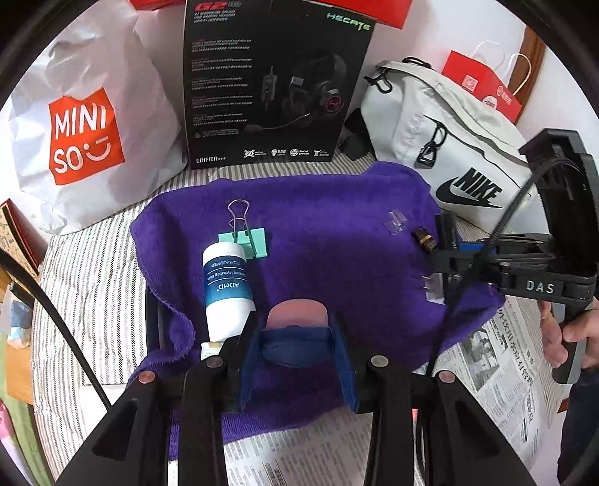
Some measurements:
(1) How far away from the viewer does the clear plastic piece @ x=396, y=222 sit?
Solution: 9.4 inches
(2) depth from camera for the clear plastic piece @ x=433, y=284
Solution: 8.2 inches
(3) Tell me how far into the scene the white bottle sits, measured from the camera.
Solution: 5.7 inches
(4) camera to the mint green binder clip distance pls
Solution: 7.9 inches
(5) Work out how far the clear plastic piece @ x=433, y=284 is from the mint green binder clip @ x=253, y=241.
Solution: 7.3 inches
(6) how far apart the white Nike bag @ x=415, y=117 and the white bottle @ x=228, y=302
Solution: 12.2 inches
